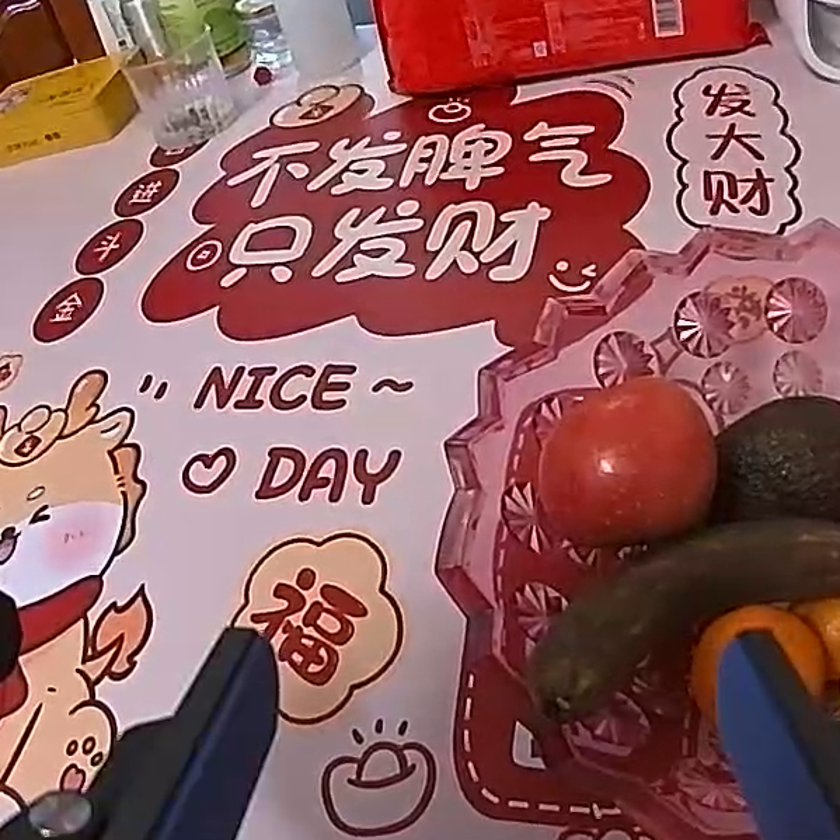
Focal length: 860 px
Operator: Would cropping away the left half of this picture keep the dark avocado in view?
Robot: Yes
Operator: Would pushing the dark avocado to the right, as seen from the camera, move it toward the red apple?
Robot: No
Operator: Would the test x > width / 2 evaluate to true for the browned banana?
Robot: Yes
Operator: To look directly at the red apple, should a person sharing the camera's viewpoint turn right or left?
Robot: Right
